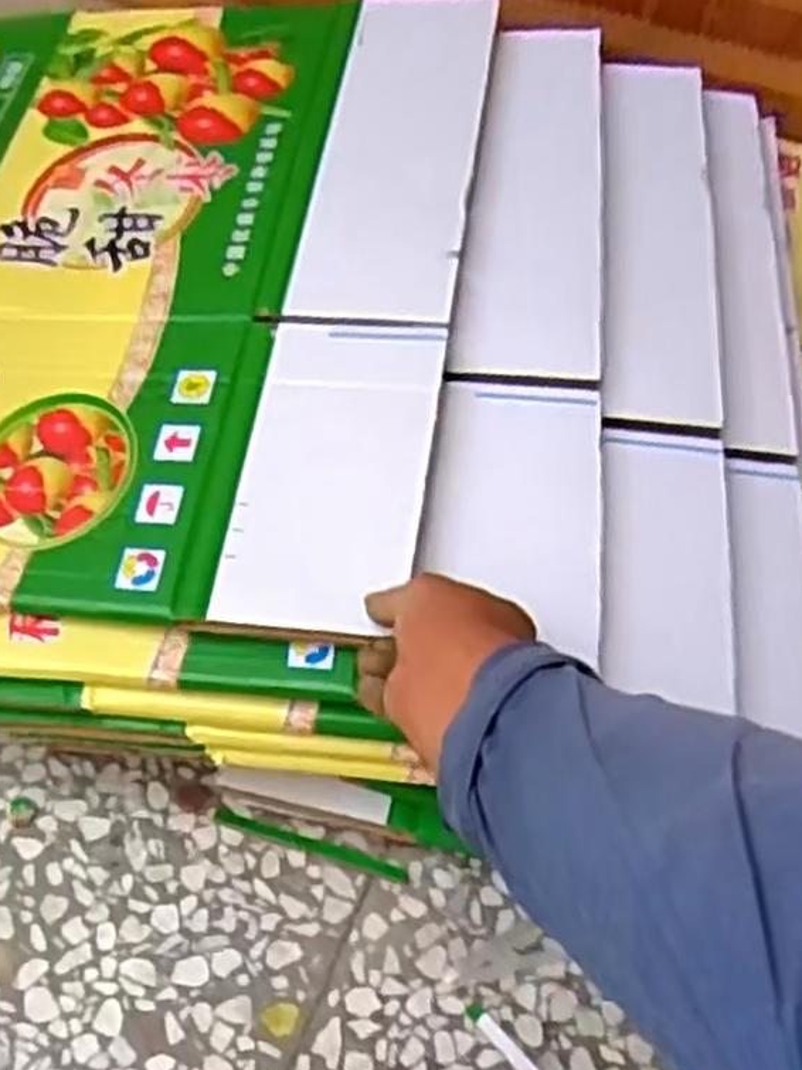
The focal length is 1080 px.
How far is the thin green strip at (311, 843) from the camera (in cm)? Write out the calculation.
Edge pixels: (213, 812), (409, 877)
Physical size ≈ 13.5 cm
Apparent size = √((409 − 213)² + (877 − 812)²) = 206 px
Depth = focal length × physical size / apparent size = 1080 × 13.5 / 206 = 70.8 cm
